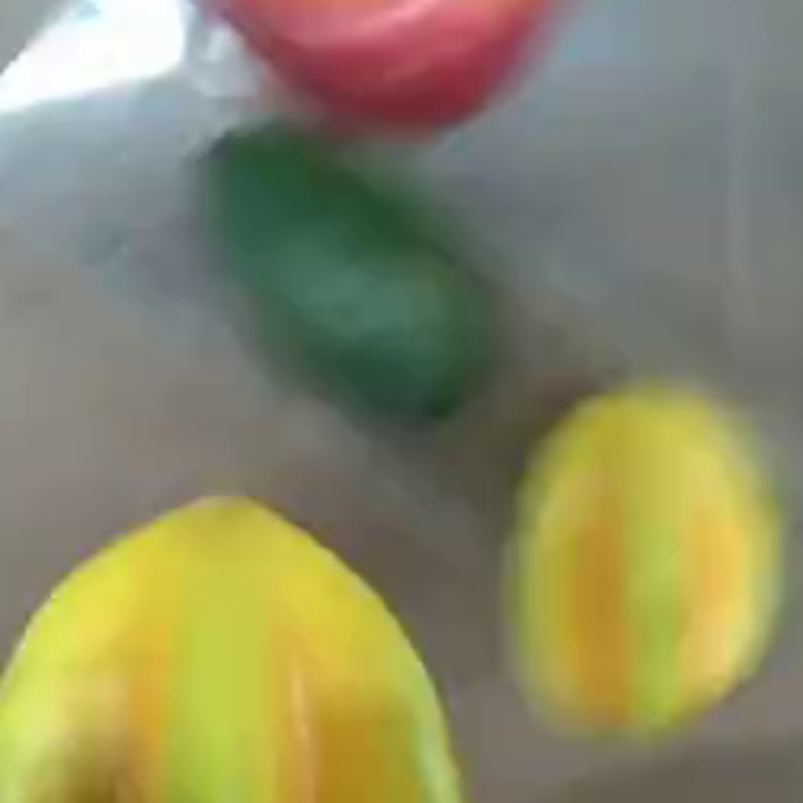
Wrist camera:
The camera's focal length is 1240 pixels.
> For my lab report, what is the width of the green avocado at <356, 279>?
5.4 cm
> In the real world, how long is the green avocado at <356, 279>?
9.4 cm
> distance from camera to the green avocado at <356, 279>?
31.7 cm
